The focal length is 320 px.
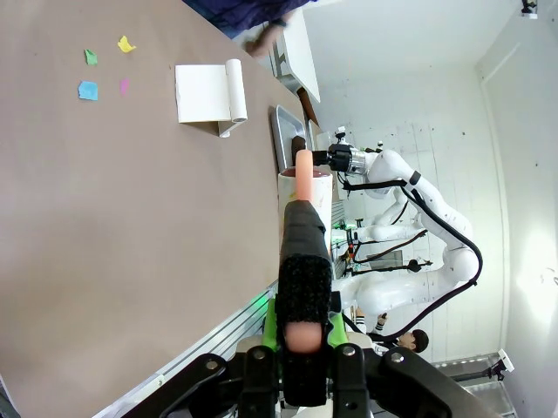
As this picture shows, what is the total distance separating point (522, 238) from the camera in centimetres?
262.0

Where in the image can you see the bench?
(131, 218)

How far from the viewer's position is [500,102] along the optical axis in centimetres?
263.7

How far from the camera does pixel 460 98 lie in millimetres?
3118

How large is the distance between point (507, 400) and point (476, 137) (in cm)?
323.2

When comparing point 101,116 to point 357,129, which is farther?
point 357,129

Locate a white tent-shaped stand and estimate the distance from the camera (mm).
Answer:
(205, 93), 498 mm

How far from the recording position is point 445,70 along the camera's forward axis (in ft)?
10.277

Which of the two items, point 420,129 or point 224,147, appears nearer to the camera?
point 224,147

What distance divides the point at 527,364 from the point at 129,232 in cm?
389.4

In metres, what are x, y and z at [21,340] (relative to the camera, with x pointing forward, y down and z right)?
(0.202, 0.111, -0.224)

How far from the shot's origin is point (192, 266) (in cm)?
48.9

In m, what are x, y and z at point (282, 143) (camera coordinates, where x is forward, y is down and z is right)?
(0.869, -0.203, 0.026)

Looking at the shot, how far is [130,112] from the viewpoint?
15.19 inches

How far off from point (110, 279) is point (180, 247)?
0.143 metres

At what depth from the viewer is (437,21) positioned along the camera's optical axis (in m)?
2.209

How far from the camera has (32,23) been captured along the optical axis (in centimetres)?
23.1

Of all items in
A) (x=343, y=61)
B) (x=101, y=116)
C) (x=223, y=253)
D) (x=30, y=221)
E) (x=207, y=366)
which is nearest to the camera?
(x=207, y=366)

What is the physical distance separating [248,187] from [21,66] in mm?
527
